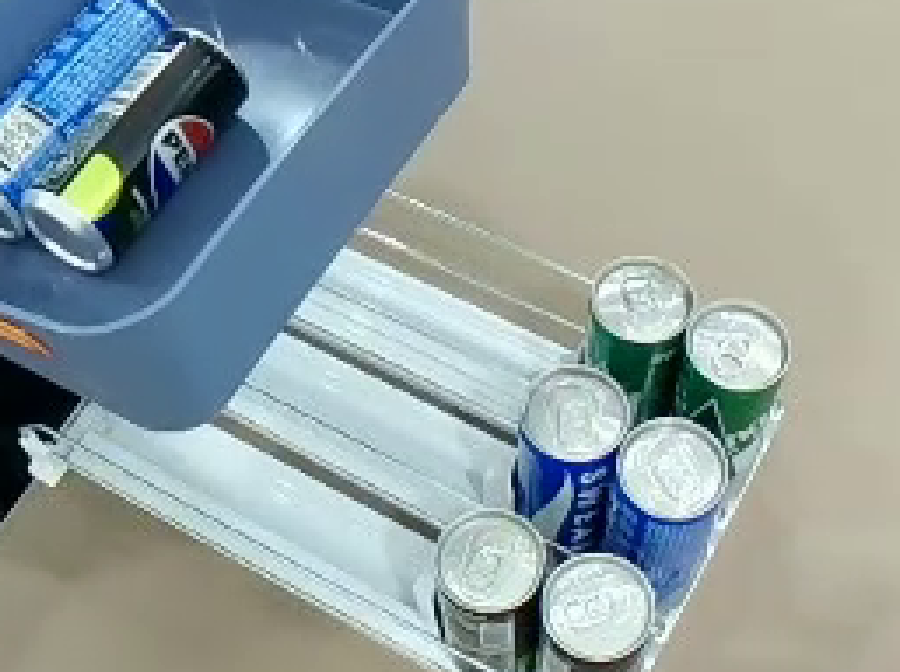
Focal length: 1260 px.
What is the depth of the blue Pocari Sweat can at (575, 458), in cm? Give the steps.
Actual size ≈ 4.6 cm
Edge pixels: (520, 447), (616, 467)
Apparent size = √((616 - 520)² + (467 - 447)²) = 98 px
Distance = focal length × actual size / apparent size = 1260 × 4.6 / 98 = 59.1 cm
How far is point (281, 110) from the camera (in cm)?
59.4
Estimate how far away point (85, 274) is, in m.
0.559
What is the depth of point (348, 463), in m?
0.734
